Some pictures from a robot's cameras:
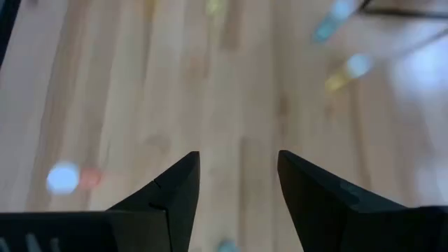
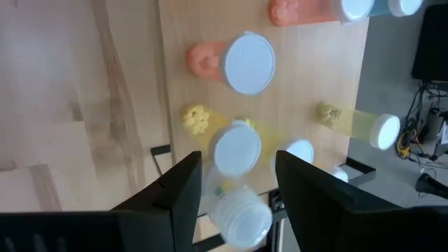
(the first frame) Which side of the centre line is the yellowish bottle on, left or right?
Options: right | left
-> right
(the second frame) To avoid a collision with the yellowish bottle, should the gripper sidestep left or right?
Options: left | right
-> left
